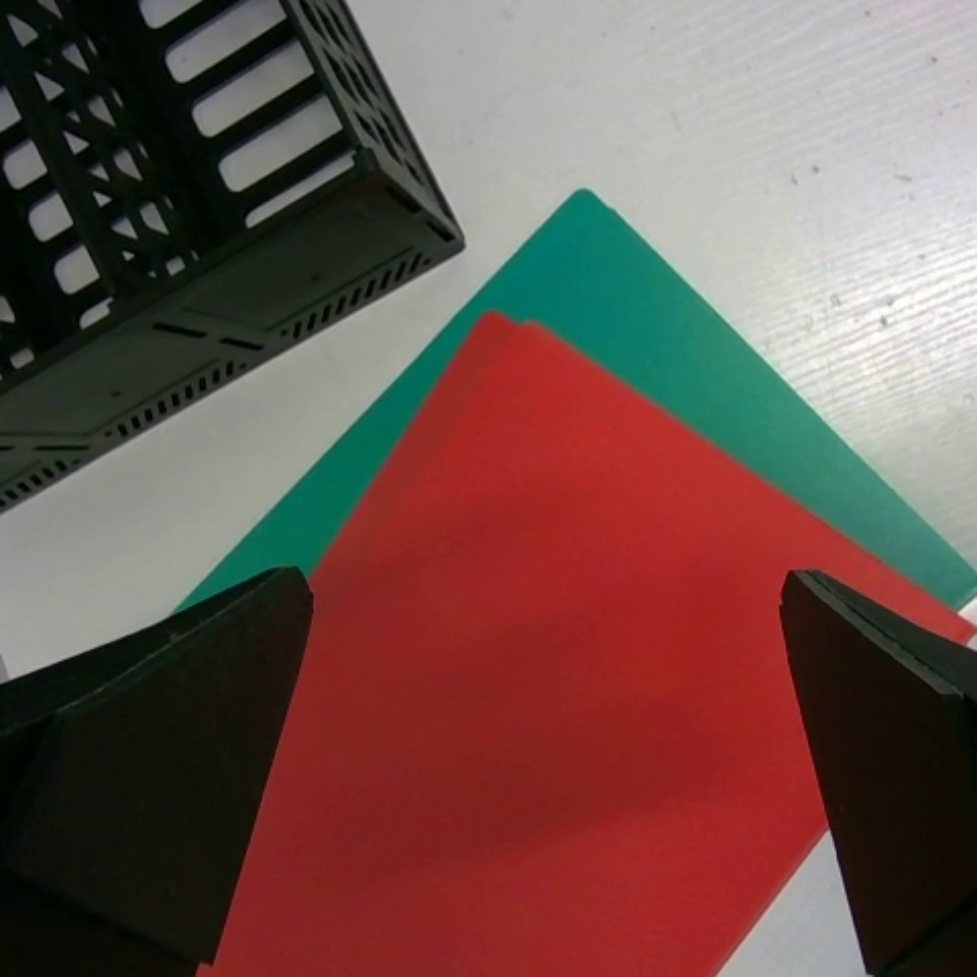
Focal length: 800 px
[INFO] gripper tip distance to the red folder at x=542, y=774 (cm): 16
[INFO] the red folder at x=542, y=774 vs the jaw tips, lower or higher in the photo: lower
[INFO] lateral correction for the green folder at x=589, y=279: right
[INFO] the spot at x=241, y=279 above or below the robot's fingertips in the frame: above
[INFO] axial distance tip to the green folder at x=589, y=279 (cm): 16
